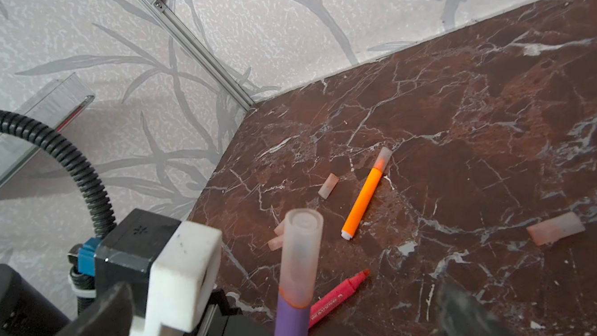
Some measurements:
Operator: When packing items in order from the camera's right side to its left side, would the gripper be packed after the orange pen at column 361, row 203?
Robot: Yes
Operator: Should the photographer's focus distance for the purple pen at column 293, row 293 be set nearer or farther compared with that for the orange pen at column 361, row 203?
Robot: Nearer
Operator: Of the purple pen at column 293, row 293 and the orange pen at column 361, row 203, is the orange pen at column 361, row 203 the one that isn't nearer the camera?
Robot: Yes
